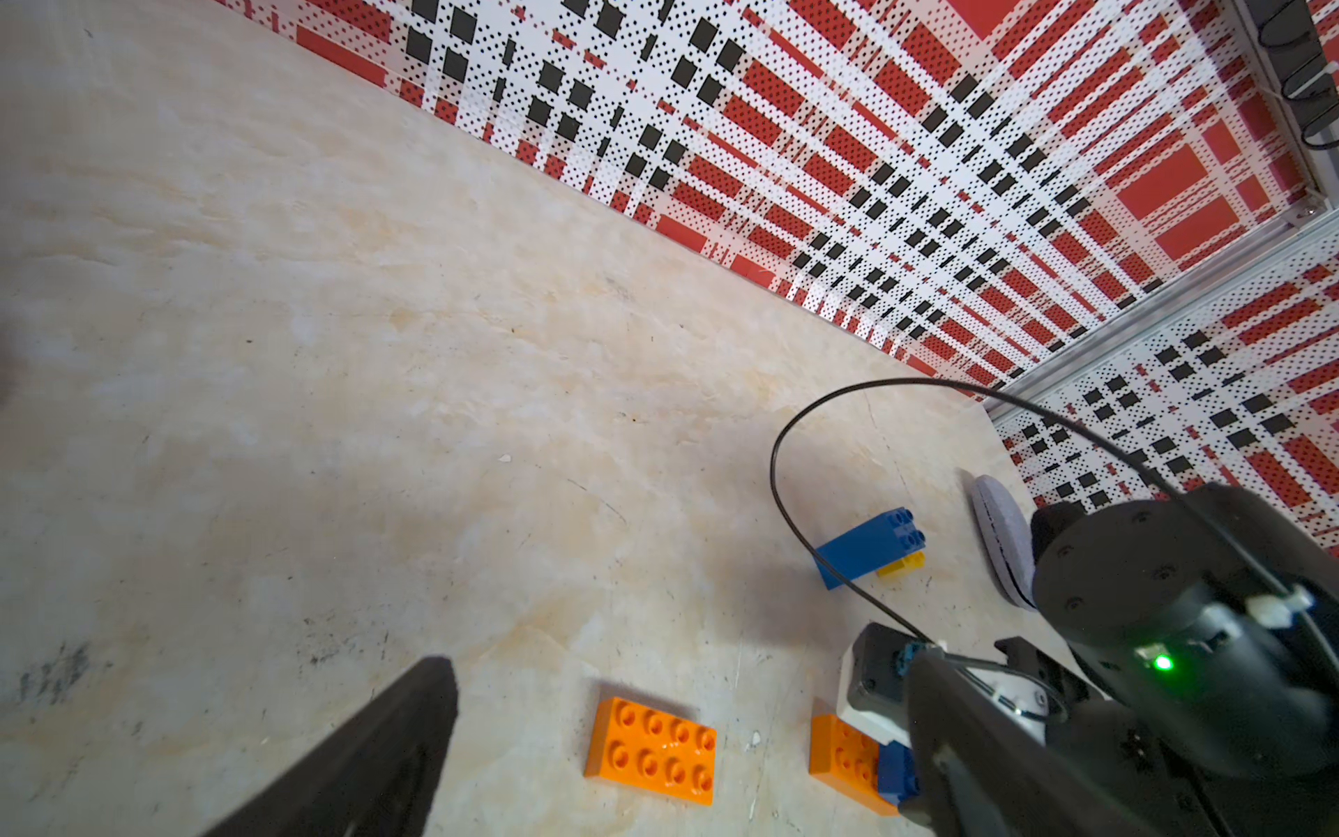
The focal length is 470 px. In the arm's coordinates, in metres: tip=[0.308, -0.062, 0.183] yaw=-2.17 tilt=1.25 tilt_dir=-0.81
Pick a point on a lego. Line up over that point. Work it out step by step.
Lego: at (653, 751)
Going straight down, the gripper lands at: (472, 775)
Offset right in the picture ~ 0.079 m
Offset up in the picture ~ 0.012 m
Picture right, in the arm's axes = (cos(yaw), sin(yaw)) = (cos(-2.17), sin(-2.17)) = (-0.564, -0.826)
Picture up, in the arm's axes = (-sin(yaw), cos(yaw)) = (0.826, -0.564)
Move = offset right * picture right + offset up * picture up = 0.079 * (-0.564, -0.826) + 0.012 * (0.826, -0.564) = (-0.035, -0.072) m
Goal = tip + move = (0.308, -0.062) + (-0.035, -0.072) = (0.273, -0.134) m
Distance to move = sqrt((-0.035)**2 + (-0.072)**2) = 0.080 m
Lined up to begin with (within 0.02 m)? 0.080 >= 0.02, so no
